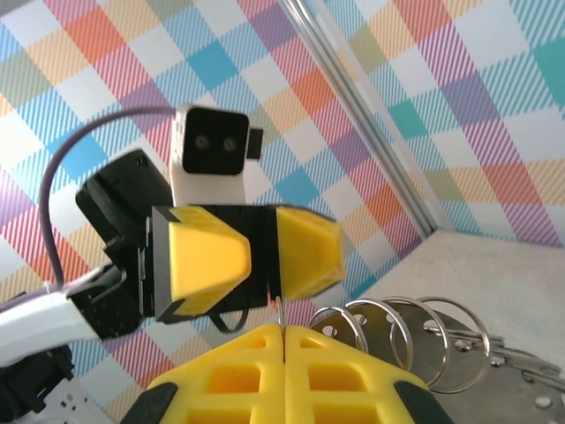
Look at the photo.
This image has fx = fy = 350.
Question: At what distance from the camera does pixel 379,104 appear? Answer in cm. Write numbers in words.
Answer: Eighty-two centimetres

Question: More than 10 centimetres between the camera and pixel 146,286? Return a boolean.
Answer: True

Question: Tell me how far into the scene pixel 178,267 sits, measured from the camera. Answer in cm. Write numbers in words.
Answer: Fourteen centimetres

